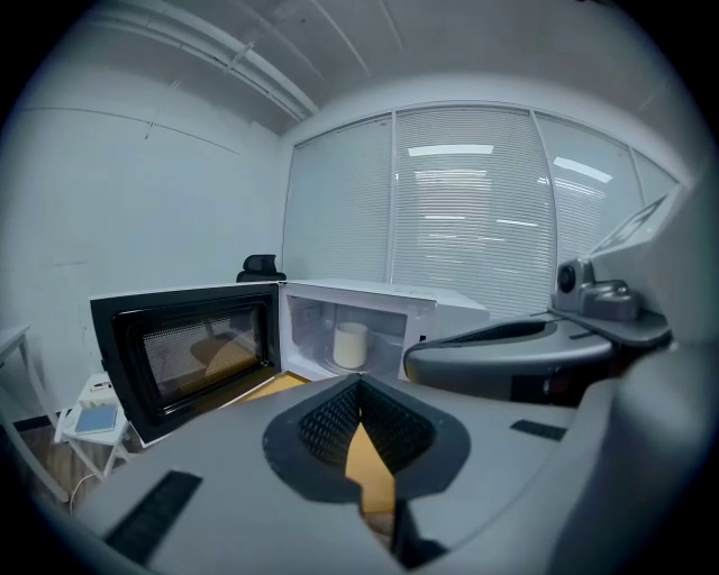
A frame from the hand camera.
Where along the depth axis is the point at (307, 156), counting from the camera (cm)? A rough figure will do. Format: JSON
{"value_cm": 146}

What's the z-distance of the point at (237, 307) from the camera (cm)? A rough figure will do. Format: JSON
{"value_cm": 30}

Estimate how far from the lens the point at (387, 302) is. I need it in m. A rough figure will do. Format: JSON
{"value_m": 0.30}

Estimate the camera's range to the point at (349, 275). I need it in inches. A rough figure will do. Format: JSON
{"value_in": 53}

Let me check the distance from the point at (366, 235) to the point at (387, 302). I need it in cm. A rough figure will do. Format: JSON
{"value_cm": 105}

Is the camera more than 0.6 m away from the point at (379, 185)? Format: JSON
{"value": true}

